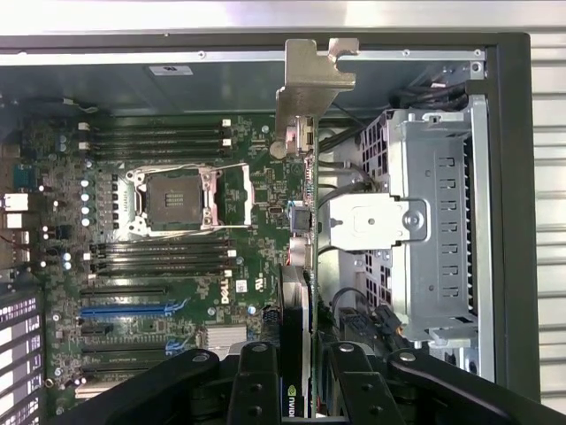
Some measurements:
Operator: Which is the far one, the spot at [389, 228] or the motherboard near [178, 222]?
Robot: The motherboard near [178, 222]
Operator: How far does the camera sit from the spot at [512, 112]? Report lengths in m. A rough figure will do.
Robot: About 0.24 metres
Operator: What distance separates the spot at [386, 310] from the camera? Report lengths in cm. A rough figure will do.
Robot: About 29 centimetres
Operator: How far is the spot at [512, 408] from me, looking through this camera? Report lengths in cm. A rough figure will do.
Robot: About 8 centimetres
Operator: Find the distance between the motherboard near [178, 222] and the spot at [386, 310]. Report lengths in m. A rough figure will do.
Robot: About 0.23 metres
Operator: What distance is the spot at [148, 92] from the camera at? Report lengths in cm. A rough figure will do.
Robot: About 31 centimetres
